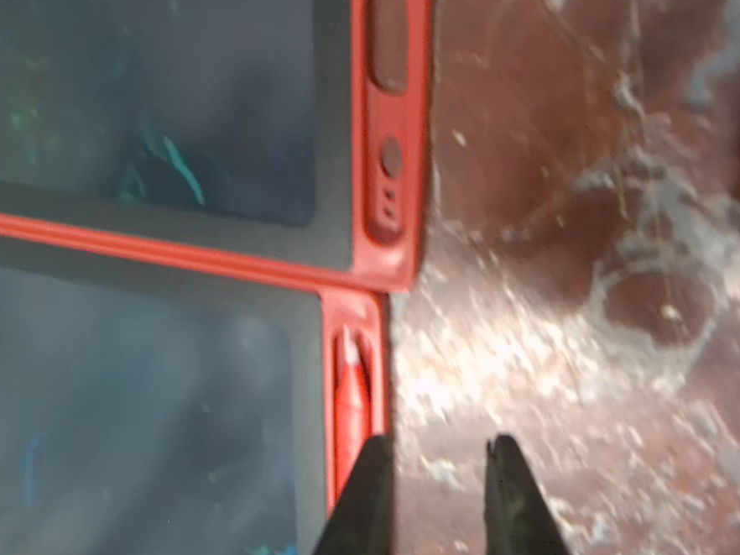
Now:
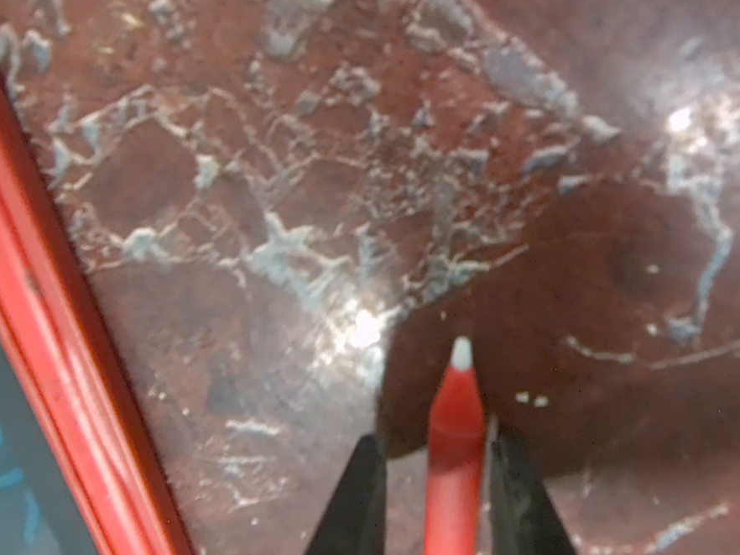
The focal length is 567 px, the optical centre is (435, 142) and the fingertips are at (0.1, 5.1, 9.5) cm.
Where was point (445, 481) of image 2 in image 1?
out of view
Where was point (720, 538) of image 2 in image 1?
out of view
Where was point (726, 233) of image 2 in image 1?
out of view
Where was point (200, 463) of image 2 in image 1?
out of view
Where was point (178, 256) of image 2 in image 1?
[464, 486]
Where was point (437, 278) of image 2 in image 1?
out of view
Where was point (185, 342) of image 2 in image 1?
[445, 539]
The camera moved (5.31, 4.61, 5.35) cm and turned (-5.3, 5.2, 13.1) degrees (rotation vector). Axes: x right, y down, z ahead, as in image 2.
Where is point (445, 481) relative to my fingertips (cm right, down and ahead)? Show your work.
Match in image 1: out of view, so can't triangulate
Estimated depth ≈ 9.1 cm
Right of the camera ≈ 0.2 cm
Down from the camera ≈ 5.1 cm
From the fingertips = (right, down, depth) − fingertips = (0.2, 5.1, 9.1) − (0.1, 5.1, 9.5) = (0.1, 0.0, -0.4) cm
Would the fingertips close on that exact spot? yes
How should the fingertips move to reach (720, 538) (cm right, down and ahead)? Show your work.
Match in image 1: out of view, so can't triangulate
Estimated depth ≈ 9.6 cm
Right of the camera ≈ 4.9 cm
Down from the camera ≈ 6.3 cm
From the fingertips = (right, down, depth) − fingertips = (4.9, 6.3, 9.6) − (0.1, 5.1, 9.5) = (4.8, 1.2, 0.1) cm
Would the fingertips close on that exact spot? maybe
